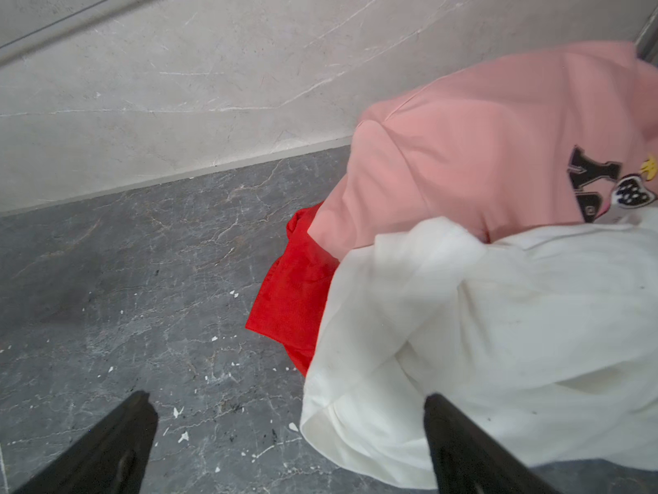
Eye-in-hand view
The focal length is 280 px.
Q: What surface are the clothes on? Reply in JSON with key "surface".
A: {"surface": "dark grey marbled surface"}
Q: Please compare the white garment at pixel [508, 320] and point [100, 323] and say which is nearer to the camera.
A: the white garment at pixel [508, 320]
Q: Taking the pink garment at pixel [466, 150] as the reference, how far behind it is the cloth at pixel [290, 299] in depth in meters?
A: 0.042 metres
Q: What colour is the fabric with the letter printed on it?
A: Light pink
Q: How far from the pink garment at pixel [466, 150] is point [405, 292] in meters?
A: 0.124 metres
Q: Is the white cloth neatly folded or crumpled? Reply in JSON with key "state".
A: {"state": "crumpled"}
